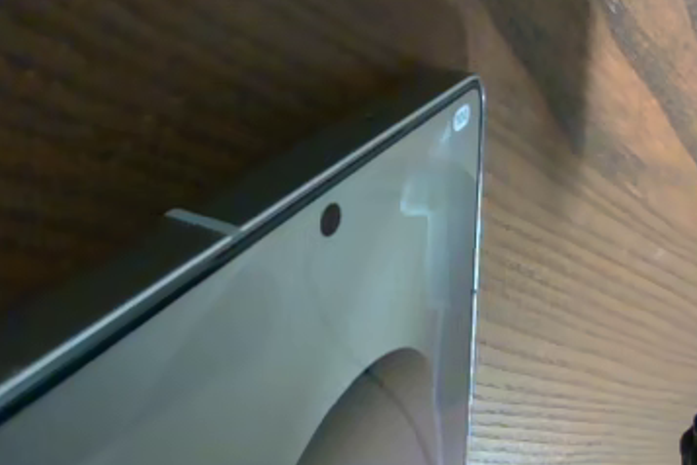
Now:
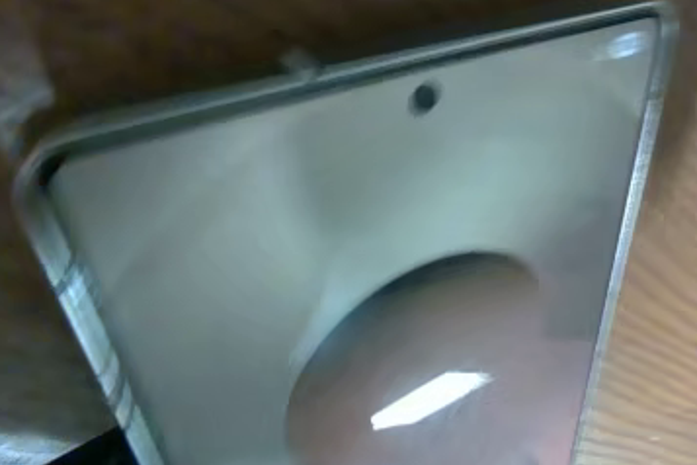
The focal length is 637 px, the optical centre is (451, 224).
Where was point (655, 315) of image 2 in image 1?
[509, 381]
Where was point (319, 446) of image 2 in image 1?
out of view
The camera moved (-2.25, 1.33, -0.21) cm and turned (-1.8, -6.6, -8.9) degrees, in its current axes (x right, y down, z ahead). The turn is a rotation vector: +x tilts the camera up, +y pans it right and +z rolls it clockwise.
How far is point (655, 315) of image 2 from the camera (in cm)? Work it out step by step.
Match in image 1: (509, 381)
Lens distortion: small
With the camera's turn undone = (509, 381) rotated by (1.8, 6.6, 8.9) degrees = (559, 375)
Disparity in x = 559 - 655 = -96 px
Pixels from centre = 559 - 451 = 108 px
Depth = (focal length · move right - pixels from centre · move ahead) / disparity = (637 · (-2.25) - 108 · (-0.21)) / (-96) = (-1433.25 - (-22.68)) / (-96) = -1410.57 / (-96) = 14.7 cm
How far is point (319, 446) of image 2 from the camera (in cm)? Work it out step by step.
Match in image 1: out of view, so can't triangulate
Estimated depth ≈ 9.7 cm
